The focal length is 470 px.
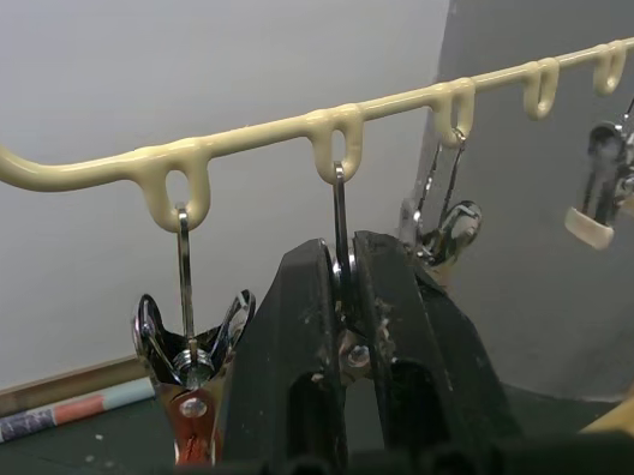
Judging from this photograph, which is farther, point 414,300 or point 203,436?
point 203,436

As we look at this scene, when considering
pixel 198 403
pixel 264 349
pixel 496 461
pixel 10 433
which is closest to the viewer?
pixel 496 461

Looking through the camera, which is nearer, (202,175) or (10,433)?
(202,175)

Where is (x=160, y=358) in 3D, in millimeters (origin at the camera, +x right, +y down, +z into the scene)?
(-37, 28, 113)

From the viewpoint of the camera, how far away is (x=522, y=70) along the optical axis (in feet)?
0.529

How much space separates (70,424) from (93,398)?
5.8cm

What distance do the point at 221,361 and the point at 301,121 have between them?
0.059 m

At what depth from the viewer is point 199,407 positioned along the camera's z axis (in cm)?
10.5

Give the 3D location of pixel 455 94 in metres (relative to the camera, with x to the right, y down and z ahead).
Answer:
(0.040, -0.041, 0.136)

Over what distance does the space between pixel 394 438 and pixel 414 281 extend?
25 mm

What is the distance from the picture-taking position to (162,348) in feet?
0.381

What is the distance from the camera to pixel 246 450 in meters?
0.062

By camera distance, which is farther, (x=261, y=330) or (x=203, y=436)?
(x=203, y=436)

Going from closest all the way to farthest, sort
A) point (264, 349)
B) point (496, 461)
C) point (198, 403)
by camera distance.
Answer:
1. point (496, 461)
2. point (264, 349)
3. point (198, 403)

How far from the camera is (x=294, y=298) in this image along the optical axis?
0.080 meters

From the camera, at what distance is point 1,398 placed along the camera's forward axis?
0.828 metres

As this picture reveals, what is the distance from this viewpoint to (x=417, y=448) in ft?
0.202

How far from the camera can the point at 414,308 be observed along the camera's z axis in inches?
2.88

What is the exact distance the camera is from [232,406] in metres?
0.067

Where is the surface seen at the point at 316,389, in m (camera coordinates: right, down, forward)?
(0.000, 0.021, 0.065)

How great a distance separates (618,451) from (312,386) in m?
0.035

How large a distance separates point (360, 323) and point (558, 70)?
13.8 centimetres
